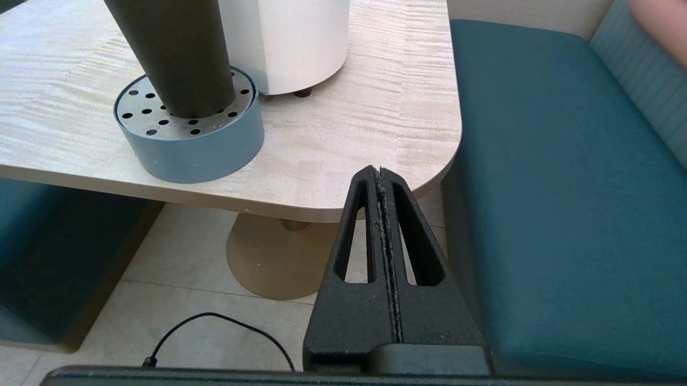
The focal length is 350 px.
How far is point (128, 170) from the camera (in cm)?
31.0
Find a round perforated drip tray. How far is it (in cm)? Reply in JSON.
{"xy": [144, 117], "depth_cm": 29.0}
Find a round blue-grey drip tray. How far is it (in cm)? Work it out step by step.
Position in the image: (189, 149)
Edge pixels: (123, 132), (261, 121)
Span in the image = √((261 - 123)² + (132 - 121)²) = 138 px
Physical span ≈ 11.1 cm
Depth = focal length · physical span / span in the image = 350 · 11.1 / 138 = 28.2 cm
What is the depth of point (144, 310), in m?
1.002
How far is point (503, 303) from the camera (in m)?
0.573
